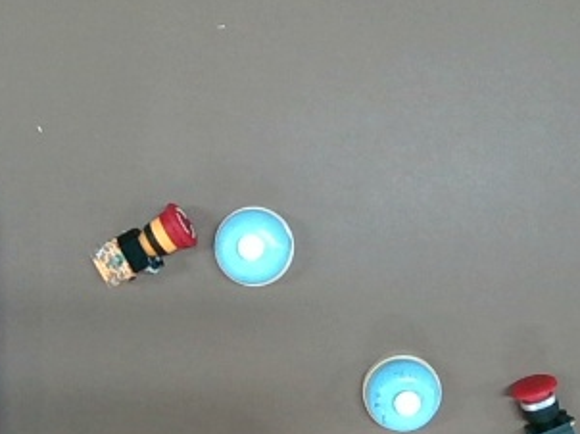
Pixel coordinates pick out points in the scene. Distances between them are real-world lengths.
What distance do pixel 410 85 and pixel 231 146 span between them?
0.15 m

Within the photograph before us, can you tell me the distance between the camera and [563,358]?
60.4 centimetres

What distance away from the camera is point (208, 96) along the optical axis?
0.61m

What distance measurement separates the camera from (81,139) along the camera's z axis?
2.024 feet

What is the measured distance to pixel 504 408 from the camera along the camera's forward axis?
60.6cm

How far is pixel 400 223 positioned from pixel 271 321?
0.437ft

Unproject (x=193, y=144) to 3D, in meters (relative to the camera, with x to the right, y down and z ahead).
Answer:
(-0.077, -0.057, 0.615)

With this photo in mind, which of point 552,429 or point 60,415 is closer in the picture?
point 552,429

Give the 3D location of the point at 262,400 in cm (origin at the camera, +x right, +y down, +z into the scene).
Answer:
(-2.3, 15.4, 61.3)

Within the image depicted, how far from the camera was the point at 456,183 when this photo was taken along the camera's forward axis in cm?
60.8

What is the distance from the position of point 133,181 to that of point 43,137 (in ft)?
0.26

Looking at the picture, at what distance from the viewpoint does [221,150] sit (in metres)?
0.61

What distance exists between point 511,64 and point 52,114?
0.37 metres

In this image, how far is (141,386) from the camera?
0.61m

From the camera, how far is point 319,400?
61.1cm

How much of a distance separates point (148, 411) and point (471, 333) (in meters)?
0.28

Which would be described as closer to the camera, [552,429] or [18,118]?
[552,429]

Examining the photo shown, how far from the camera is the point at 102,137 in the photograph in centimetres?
61.6

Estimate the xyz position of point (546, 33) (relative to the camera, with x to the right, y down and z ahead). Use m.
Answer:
(0.206, -0.146, 0.605)

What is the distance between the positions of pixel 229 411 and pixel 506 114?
33.4 cm
